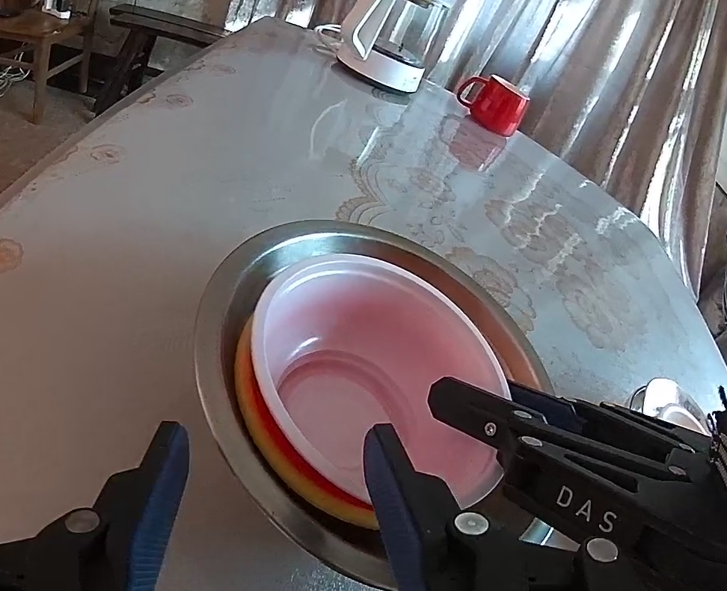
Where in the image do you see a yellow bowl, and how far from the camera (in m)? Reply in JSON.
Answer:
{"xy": [250, 426], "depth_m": 0.132}

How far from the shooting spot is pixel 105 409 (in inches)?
6.40

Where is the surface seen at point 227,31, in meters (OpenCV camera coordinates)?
(-0.512, -1.108, 1.629)

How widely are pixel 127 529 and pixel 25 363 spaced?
0.135 metres

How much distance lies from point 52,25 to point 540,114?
2077 mm

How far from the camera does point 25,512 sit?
4.66 inches

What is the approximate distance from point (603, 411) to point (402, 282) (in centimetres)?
11.0

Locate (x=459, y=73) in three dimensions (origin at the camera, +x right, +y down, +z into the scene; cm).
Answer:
(43.6, -91.8, 174.7)

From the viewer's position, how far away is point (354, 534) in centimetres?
12.5

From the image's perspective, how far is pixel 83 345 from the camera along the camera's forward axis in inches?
6.94

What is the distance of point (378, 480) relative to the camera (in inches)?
4.07

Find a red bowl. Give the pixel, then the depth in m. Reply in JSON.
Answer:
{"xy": [277, 451], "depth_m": 0.129}

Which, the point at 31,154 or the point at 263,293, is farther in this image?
the point at 31,154

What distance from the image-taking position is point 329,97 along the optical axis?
20.31 inches

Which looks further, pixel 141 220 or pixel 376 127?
pixel 376 127

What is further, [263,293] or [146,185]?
[146,185]

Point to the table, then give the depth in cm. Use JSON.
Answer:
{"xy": [16, 329], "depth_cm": 16.2}

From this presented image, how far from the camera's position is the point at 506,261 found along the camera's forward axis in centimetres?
41.6

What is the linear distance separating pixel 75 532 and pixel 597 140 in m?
2.065

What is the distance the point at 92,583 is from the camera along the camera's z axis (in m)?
0.054
